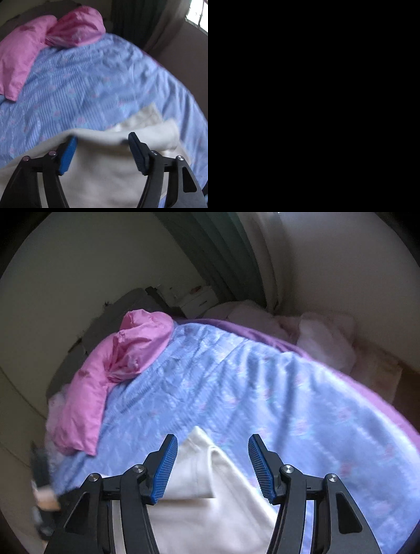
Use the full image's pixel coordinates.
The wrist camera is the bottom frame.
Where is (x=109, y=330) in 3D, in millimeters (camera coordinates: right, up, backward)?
(-1054, 639, -1326)

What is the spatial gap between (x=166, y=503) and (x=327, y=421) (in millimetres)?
258

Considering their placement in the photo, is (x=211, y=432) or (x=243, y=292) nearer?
(x=211, y=432)

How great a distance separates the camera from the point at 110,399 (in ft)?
1.76

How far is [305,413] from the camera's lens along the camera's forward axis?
7.38 inches

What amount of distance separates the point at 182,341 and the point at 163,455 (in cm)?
50.1

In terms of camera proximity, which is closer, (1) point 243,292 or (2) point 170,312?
(1) point 243,292

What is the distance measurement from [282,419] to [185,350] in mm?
366

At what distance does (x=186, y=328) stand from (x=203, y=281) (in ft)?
5.26

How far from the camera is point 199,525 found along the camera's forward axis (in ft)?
0.54

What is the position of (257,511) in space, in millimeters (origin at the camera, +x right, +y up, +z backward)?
(54, -141, -150)

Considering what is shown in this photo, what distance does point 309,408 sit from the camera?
18.7cm

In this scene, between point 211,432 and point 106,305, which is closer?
point 211,432

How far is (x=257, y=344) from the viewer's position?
0.32m

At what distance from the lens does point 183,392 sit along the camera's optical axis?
1.161ft

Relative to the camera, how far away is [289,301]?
97.9cm

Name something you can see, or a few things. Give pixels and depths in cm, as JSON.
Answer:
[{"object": "pants", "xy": [210, 509], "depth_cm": 17.5}, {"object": "bed", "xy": [289, 396], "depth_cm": 21.6}]

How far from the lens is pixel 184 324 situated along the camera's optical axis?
623 mm
